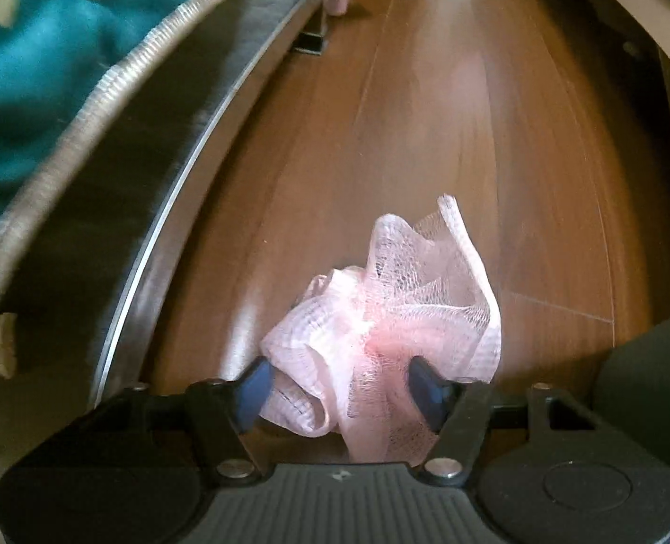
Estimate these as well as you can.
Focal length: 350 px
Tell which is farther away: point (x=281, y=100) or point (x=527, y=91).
point (x=527, y=91)
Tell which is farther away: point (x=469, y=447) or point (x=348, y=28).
point (x=348, y=28)
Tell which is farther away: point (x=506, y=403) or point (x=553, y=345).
point (x=553, y=345)
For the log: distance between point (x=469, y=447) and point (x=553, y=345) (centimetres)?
23.8
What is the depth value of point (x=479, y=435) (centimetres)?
6.8
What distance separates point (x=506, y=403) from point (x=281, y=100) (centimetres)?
31.9
